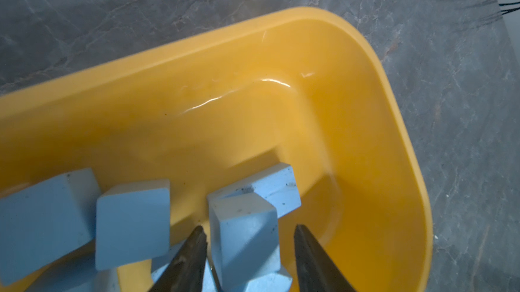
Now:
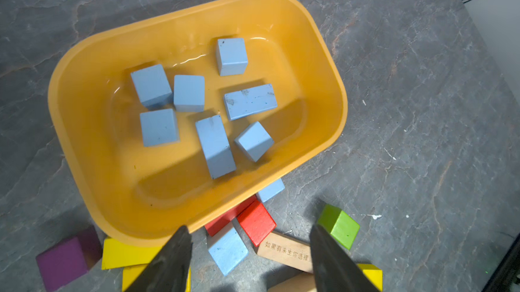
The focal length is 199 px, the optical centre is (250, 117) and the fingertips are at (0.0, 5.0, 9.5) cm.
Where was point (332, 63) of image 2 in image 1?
[408, 148]
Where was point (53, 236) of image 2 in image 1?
out of view
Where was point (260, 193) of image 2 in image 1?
out of view
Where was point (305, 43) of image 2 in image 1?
[358, 104]
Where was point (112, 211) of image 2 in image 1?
out of view
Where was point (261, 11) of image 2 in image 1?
[285, 44]
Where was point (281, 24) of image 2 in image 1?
[317, 64]
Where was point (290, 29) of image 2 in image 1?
[331, 73]
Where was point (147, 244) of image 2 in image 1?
out of view
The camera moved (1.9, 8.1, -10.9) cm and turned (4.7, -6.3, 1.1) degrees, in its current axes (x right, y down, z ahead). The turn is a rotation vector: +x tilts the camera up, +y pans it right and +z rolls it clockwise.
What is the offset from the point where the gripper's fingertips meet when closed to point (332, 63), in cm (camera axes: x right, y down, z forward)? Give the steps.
Match in image 1: (408, 148)
Lens distortion: small
With the camera's turn undone = (408, 148) rotated by (-4.7, 6.3, -1.1) degrees = (451, 165)
Disparity in x = 451 - 332 = 119 px
Pixels from centre = 451 - 250 = 201 px
Depth = (focal length × move right - pixels from centre × move ahead) / disparity = (199 × 1.9 - 201 × (-10.9)) / 119 = (378.1 - (-2190.9)) / 119 = 2569 / 119 = 21.6 cm
Right of the camera ≈ 8.9 cm
Down from the camera ≈ -5.5 cm
Offset = (right, down, depth) - fingertips = (8.9, -5.5, 21.6) - (0.0, 5.0, 9.5) = (8.9, -10.5, 12.1) cm
Is that point where the fingertips would close? no
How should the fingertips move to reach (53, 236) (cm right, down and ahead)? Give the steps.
Match in image 1: out of view, so can't triangulate
Estimated depth ≈ 18.2 cm
Right of the camera ≈ -18.1 cm
Down from the camera ≈ 10.2 cm
Offset = (right, down, depth) - fingertips = (-18.1, 10.2, 18.2) - (0.0, 5.0, 9.5) = (-18.1, 5.2, 8.7) cm
Is that point where the fingertips would close? no
